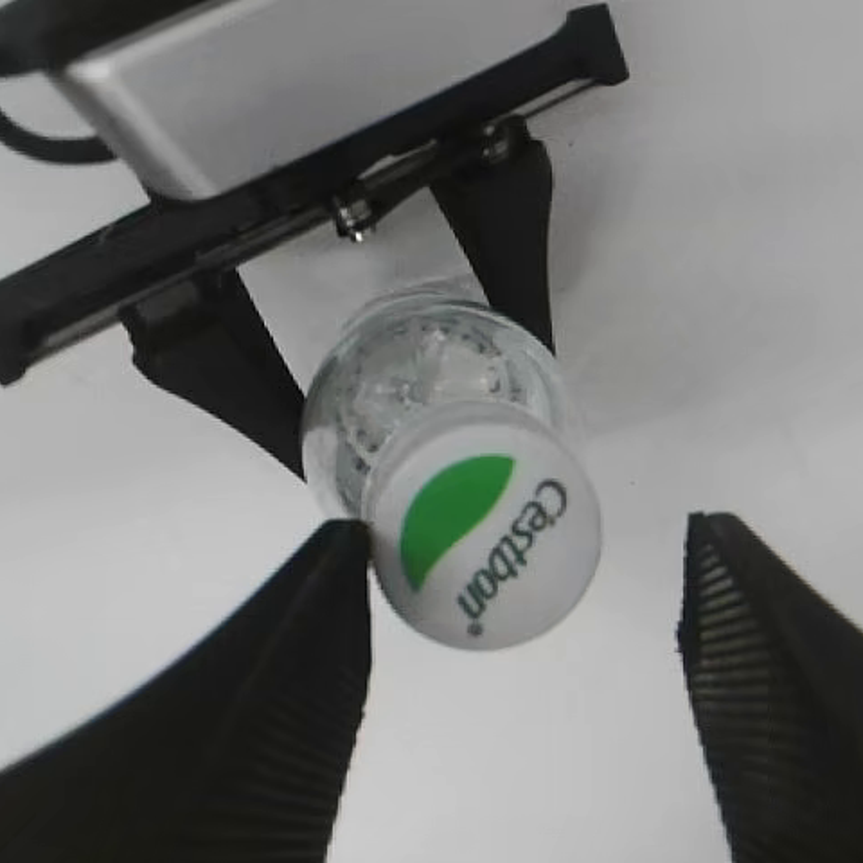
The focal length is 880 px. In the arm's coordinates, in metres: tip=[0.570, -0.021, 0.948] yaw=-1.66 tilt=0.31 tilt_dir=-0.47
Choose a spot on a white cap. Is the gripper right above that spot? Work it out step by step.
White cap: at (488, 540)
Where the gripper would land: (533, 582)
Gap right in the picture ≈ -0.007 m
Gap up in the picture ≈ 0.008 m
Picture right, in the arm's axes = (cos(yaw), sin(yaw)) = (cos(-1.66), sin(-1.66)) = (-0.089, -0.996)
Picture up, in the arm's axes = (-sin(yaw), cos(yaw)) = (0.996, -0.089)
Move = gap right × picture right + gap up × picture up = -0.007 × (-0.089, -0.996) + 0.008 × (0.996, -0.089) = (0.009, 0.006) m
Target = tip + move = (0.570, -0.021) + (0.009, 0.006) = (0.579, -0.015) m
Distance to move = √(0.009² + 0.006²) = 0.011 m
Lined up (within 0.02 m)? 0.011 < 0.02, so yes
